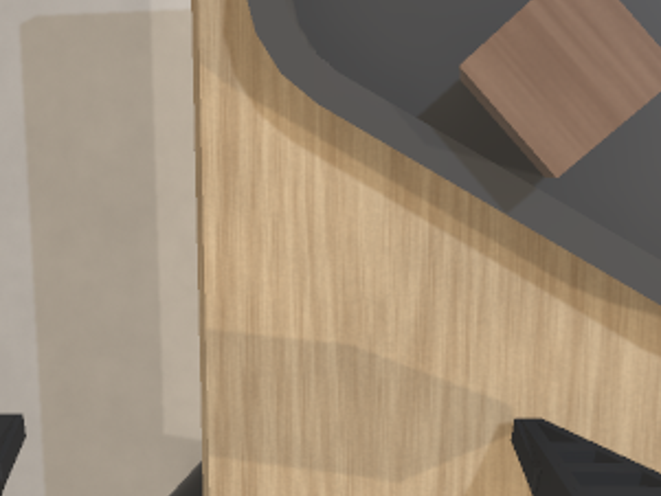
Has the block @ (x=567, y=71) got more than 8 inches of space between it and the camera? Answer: nope
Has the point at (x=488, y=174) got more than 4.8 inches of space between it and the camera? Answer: yep
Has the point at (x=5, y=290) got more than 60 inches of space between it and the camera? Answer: nope
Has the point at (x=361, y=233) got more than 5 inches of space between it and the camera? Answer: yep
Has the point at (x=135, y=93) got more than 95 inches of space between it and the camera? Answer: nope
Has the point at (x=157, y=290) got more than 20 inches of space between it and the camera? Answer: yep
